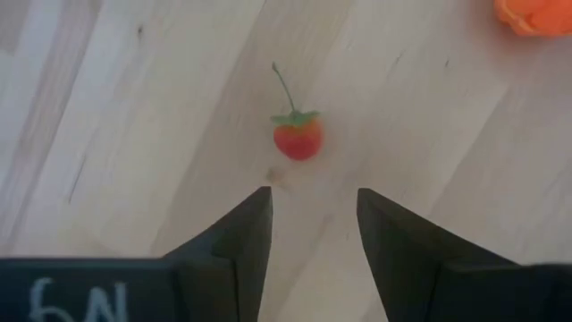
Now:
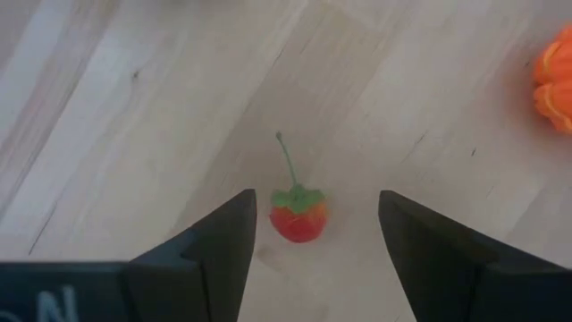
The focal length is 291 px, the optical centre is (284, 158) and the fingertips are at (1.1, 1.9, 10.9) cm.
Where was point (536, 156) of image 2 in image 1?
[500, 60]
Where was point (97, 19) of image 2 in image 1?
out of view
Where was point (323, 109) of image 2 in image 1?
[310, 42]
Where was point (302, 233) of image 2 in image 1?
[304, 150]
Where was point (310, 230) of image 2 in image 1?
[310, 146]
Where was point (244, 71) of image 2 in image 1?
[237, 16]
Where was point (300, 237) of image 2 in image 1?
[302, 155]
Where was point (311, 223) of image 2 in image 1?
[310, 139]
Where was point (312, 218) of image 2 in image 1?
[311, 135]
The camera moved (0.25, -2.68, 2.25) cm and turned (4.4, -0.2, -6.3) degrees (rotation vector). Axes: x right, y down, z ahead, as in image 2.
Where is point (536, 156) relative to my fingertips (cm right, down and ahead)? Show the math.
Same point in image 1: (500, 60)
Lens distortion: small
With the camera's turn undone = (500, 60) rotated by (-4.4, 0.2, 6.3) degrees = (505, 108)
Disparity in y = 108 - 156 = -48 px
Pixels from centre = 108 - 158 = -50 px
Depth = (focal length · move down - pixels from centre · move ahead) / disparity = (291 · (-2.68) - (-50) · 2.25) / (-48) = (-779.88 - (-112.5)) / (-48) = -667.38 / (-48) = 13.9 cm
Right of the camera ≈ 12.2 cm
Down from the camera ≈ -0.1 cm
Offset = (right, down, depth) - fingertips = (12.2, -0.1, 13.9) - (1.1, 1.9, 10.9) = (11.1, -2.0, 3.0) cm
Between the fingers? no
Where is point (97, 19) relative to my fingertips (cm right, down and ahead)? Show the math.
Same point in image 1: out of view, so can't triangulate
Depth ≈ 16.1 cm
Right of the camera ≈ -10.5 cm
Down from the camera ≈ -7.8 cm
Offset = (right, down, depth) - fingertips = (-10.5, -7.8, 16.1) - (1.1, 1.9, 10.9) = (-11.6, -9.7, 5.2) cm
Between the fingers? no
